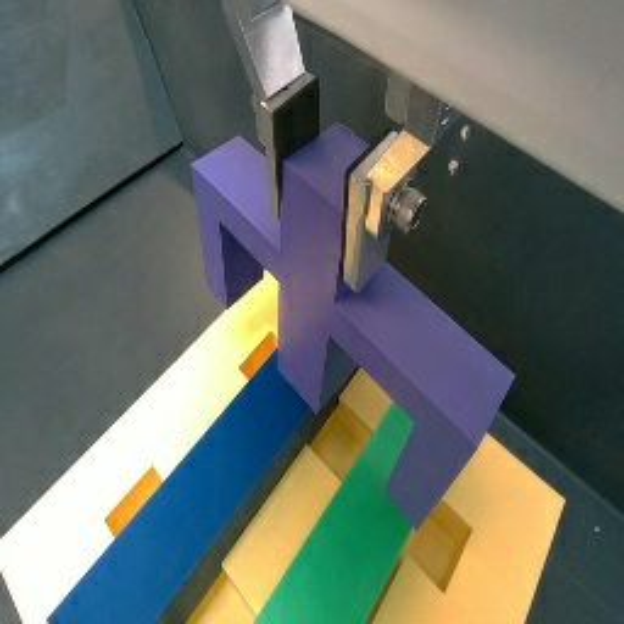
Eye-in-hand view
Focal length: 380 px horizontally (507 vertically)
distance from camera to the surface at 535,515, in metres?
0.215 metres

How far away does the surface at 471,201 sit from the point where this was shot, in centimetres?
27.4 centimetres

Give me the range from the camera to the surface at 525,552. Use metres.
0.206 metres

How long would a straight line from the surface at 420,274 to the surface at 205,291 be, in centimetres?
19.8 centimetres

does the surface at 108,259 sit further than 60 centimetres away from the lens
no

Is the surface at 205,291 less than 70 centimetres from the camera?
yes

